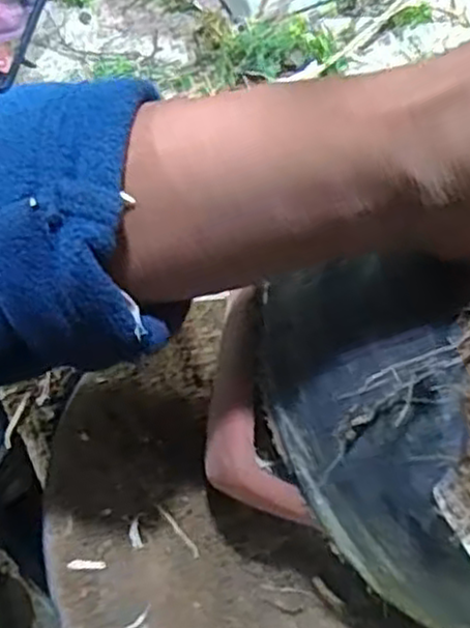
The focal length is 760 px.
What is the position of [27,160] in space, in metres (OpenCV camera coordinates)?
(-0.063, -0.047, 0.221)

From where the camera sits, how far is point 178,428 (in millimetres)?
377

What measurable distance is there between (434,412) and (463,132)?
8.9 cm

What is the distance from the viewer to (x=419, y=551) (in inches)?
10.45

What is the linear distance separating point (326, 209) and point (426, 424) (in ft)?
0.242

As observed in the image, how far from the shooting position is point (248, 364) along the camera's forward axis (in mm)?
320

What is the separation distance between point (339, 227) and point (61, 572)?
0.706ft

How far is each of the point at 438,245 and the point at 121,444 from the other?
8.20 inches

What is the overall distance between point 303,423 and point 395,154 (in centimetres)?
12.5

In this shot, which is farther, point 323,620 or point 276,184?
point 323,620

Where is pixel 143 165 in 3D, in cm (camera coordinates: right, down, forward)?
(-2.8, -4.5, 22.3)

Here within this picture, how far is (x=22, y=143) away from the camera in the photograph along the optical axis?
0.738 ft

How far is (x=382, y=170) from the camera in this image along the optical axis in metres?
0.202

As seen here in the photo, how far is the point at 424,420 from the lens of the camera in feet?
0.787

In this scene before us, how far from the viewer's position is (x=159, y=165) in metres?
0.222

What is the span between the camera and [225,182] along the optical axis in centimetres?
21.8

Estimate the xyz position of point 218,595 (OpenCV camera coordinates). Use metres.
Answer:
(-0.008, 0.121, 0.346)

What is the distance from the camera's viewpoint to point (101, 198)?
0.211 meters

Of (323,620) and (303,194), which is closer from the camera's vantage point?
(303,194)

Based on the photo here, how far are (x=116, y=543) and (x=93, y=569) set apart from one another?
0.048 feet
